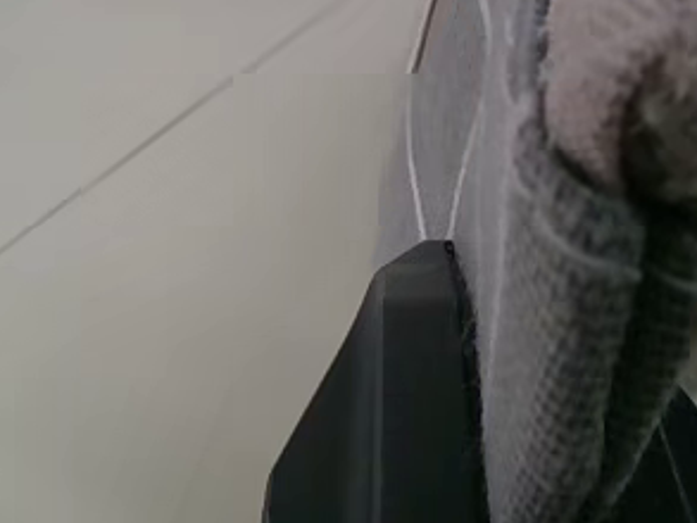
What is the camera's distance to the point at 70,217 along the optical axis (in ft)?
0.864

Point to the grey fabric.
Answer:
(579, 191)

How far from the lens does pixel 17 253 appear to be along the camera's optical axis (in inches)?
10.19

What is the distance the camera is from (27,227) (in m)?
0.267

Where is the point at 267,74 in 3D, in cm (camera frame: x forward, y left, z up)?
(28.5, 2.4, 5.7)

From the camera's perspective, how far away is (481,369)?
0.223ft

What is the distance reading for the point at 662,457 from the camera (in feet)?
0.215

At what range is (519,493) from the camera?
5.9 centimetres

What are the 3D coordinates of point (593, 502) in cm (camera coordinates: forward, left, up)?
(6.0, -1.5, -1.5)

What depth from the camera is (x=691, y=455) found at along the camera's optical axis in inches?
2.59

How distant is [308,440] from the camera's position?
0.068 m
